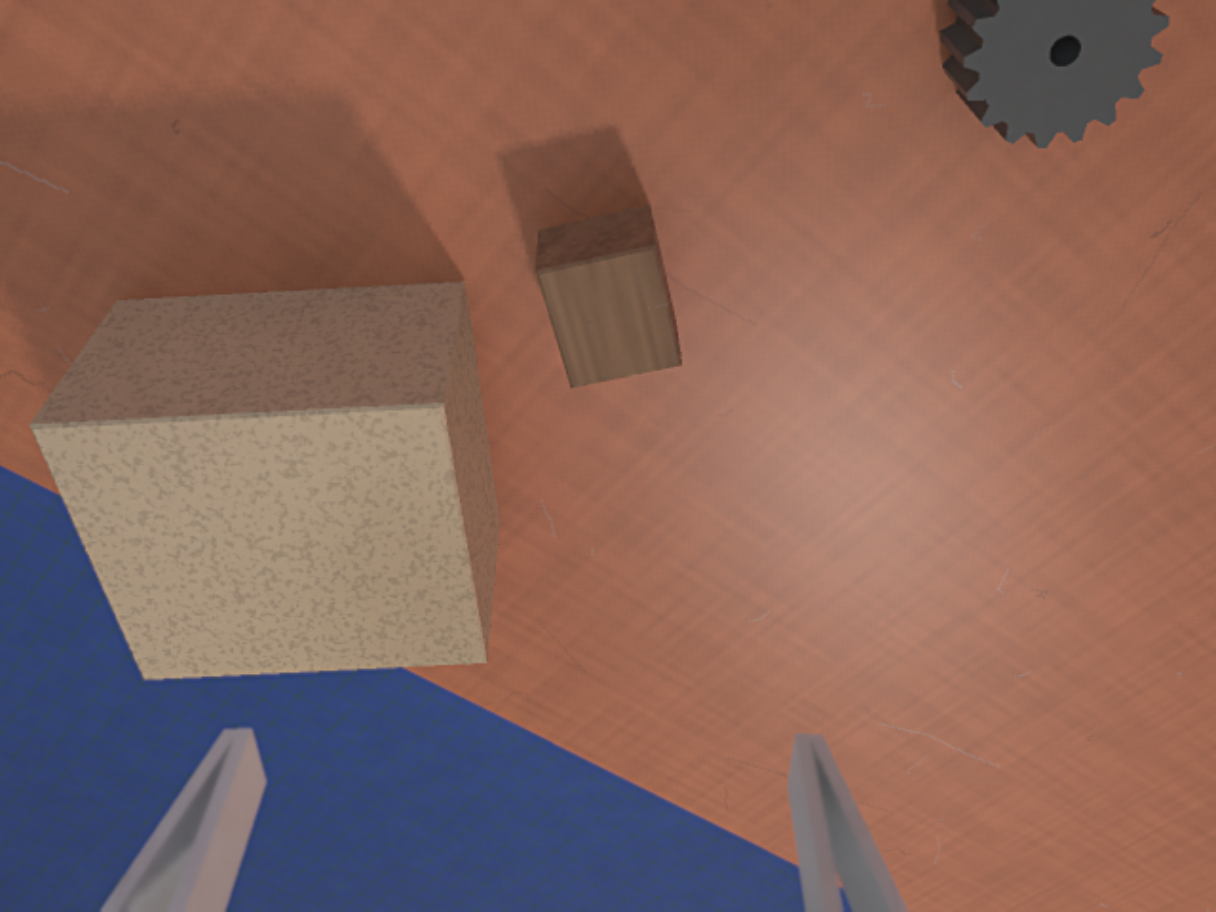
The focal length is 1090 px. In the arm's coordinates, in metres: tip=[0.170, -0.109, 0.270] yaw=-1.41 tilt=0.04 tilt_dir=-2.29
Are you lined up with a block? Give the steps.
Block: at (608, 297)
Going straight down, the gripper lands at: (554, 173)
Error right in the picture: about 0.013 m
Error up in the picture: about -0.021 m
Picture right, in the arm's axes = (cos(yaw), sin(yaw)) = (cos(-1.41), sin(-1.41)) = (0.160, -0.987)
Picture up, in the arm's axes = (-sin(yaw), cos(yaw)) = (0.987, 0.160)
Move = error right * picture right + error up * picture up = 0.013 * (0.160, -0.987) + (-0.021) * (0.987, 0.160) = (-0.019, -0.016) m
Goal = tip + move = (0.170, -0.109) + (-0.019, -0.016) = (0.151, -0.125) m
Length of the move = sqrt((-0.019)^2 + (-0.016)^2) = 0.025 m
Lined up (within 0.02 m)? 0.025 >= 0.02, so no
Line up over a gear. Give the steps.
Gear: at (1044, 76)
Going straight down, the gripper lands at: (554, 173)
Error right in the picture: about 0.105 m
Error up in the picture: about 0.029 m
Picture right, in the arm's axes = (cos(yaw), sin(yaw)) = (cos(-1.41), sin(-1.41)) = (0.160, -0.987)
Picture up, in the arm's axes = (-sin(yaw), cos(yaw)) = (0.987, 0.160)
Move = error right * picture right + error up * picture up = 0.105 * (0.160, -0.987) + 0.029 * (0.987, 0.160) = (0.045, -0.099) m
Goal = tip + move = (0.170, -0.109) + (0.045, -0.099) = (0.215, -0.208) m
Length of the move = sqrt(0.045^2 + (-0.099)^2) = 0.109 m
Lined up before the move (within 0.02 m)? 0.109 >= 0.02, so no
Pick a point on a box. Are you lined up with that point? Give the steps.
Box: at (284, 479)
Going straight down, the gripper lands at: (554, 173)
Error right in the picture: about -0.061 m
Error up in the picture: about -0.049 m
Picture right, in the arm's axes = (cos(yaw), sin(yaw)) = (cos(-1.41), sin(-1.41)) = (0.160, -0.987)
Picture up, in the arm's axes = (-sin(yaw), cos(yaw)) = (0.987, 0.160)
Move = error right * picture right + error up * picture up = -0.061 * (0.160, -0.987) + (-0.049) * (0.987, 0.160) = (-0.058, 0.052) m
Goal = tip + move = (0.170, -0.109) + (-0.058, 0.052) = (0.112, -0.057) m
Length of the move = sqrt((-0.058)^2 + 0.052^2) = 0.078 m
Lined up (within 0.02 m)? 0.078 >= 0.02, so no
